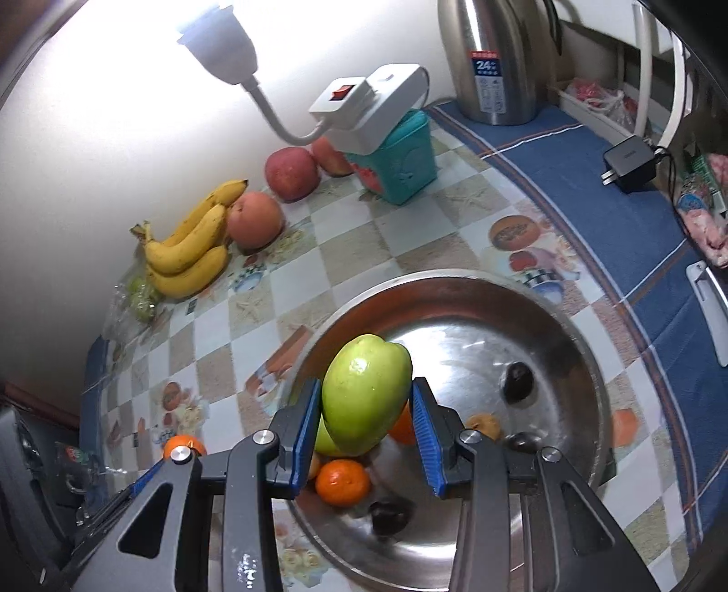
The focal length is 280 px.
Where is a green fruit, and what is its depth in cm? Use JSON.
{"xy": [365, 399], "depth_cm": 10.2}
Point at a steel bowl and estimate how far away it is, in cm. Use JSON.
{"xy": [573, 338], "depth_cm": 14.5}
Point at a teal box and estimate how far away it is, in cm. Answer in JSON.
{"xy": [395, 160], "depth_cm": 23.4}
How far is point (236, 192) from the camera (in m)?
0.335
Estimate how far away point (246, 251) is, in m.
0.356
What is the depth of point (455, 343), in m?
0.207
